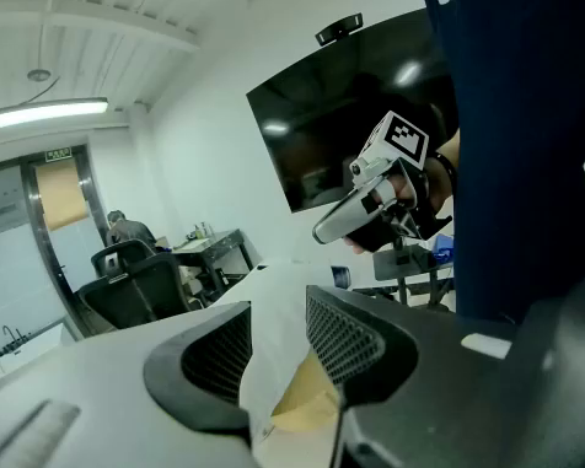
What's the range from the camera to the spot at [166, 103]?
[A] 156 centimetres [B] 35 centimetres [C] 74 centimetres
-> A
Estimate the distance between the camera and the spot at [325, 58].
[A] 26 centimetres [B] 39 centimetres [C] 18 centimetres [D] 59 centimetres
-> D
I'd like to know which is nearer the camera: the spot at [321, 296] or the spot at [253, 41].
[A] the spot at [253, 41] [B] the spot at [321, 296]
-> B
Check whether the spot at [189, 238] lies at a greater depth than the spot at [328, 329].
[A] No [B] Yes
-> B
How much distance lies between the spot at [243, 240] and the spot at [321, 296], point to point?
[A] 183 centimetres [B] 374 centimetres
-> A
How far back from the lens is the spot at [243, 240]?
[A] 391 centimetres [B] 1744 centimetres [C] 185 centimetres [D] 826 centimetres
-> C
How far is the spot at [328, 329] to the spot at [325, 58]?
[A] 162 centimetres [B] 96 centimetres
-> B
